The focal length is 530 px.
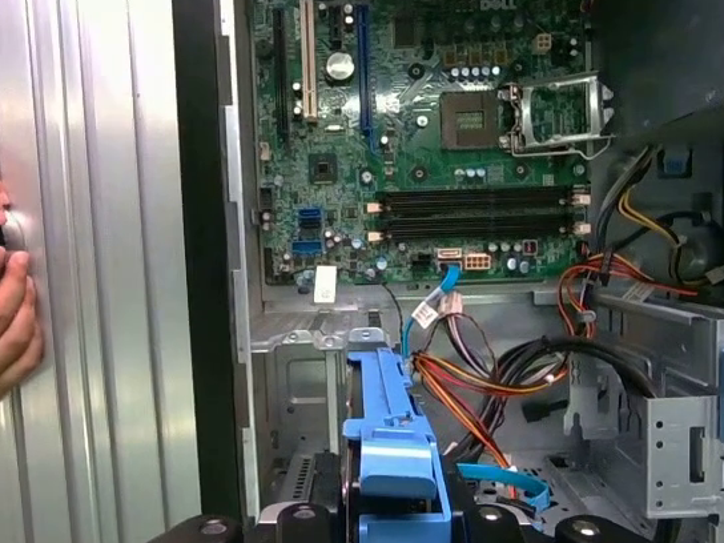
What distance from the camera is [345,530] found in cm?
12.0

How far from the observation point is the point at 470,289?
0.409 meters

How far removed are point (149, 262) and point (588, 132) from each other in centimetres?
34.5

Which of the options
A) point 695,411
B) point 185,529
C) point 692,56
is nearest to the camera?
point 185,529

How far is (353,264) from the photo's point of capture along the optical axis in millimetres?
397

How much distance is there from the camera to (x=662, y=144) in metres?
0.373

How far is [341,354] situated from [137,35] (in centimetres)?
31.4

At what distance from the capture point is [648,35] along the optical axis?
1.040 ft

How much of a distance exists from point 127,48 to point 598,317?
410 mm

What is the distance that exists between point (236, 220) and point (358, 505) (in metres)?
0.157

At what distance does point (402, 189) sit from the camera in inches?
15.52

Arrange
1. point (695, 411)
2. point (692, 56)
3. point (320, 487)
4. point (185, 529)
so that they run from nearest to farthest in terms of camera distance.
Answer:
1. point (185, 529)
2. point (320, 487)
3. point (695, 411)
4. point (692, 56)

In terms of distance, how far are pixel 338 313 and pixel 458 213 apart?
11.5 cm

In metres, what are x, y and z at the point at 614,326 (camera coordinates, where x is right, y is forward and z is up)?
(0.171, 0.356, -0.037)

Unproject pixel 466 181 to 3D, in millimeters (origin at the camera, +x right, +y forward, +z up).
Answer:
(78, 394, 67)

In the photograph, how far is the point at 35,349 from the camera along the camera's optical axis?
0.409 m

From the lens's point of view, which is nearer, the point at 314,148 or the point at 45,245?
the point at 314,148

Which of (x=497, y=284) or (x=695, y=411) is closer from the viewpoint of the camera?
(x=695, y=411)

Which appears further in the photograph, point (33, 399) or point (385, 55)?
point (33, 399)

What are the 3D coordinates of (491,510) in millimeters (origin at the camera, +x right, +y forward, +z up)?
(28, 115, -52)

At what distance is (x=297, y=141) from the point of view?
1.287ft

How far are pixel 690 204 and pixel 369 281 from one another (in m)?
0.253

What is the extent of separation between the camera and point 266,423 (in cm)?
40.3
